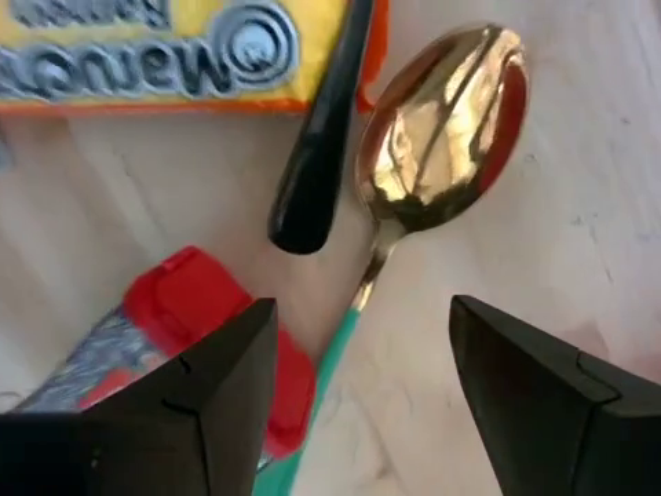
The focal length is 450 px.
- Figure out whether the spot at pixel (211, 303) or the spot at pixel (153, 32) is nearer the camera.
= spot at pixel (153, 32)
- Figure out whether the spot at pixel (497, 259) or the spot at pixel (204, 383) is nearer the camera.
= spot at pixel (204, 383)
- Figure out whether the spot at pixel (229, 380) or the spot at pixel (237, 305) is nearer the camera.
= spot at pixel (229, 380)
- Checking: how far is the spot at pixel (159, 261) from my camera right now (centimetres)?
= 16
